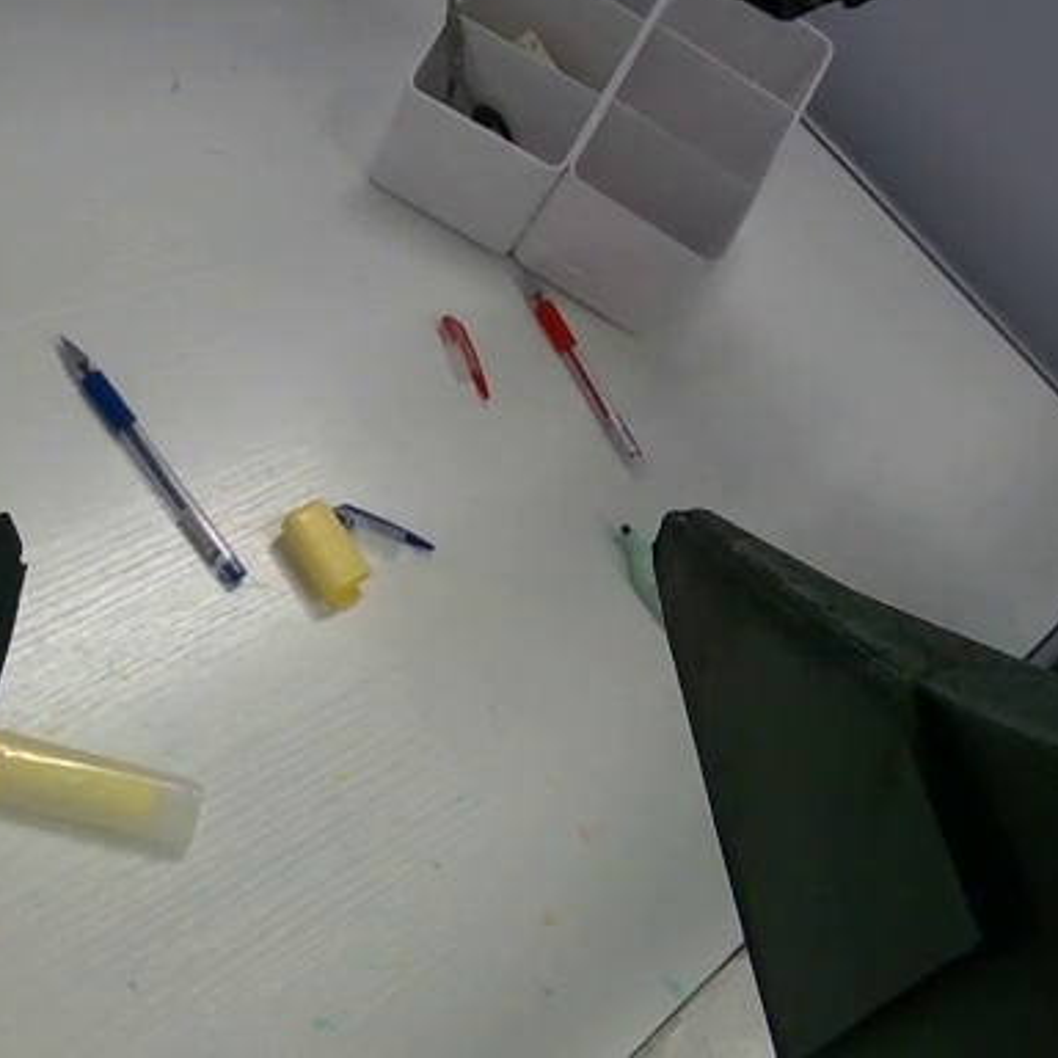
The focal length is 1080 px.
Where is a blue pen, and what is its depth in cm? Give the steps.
Pixel: (224, 563)
Edge pixels: (62, 340), (238, 583)
Size in the image = √((238 - 62)² + (583 - 340)²) = 300 px
Actual size ≈ 13.5 cm
Depth = focal length · actual size / size in the image = 1080 · 13.5 / 300 = 48.6 cm
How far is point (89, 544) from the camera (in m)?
0.433
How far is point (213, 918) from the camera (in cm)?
37.4
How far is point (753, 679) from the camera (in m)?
0.115
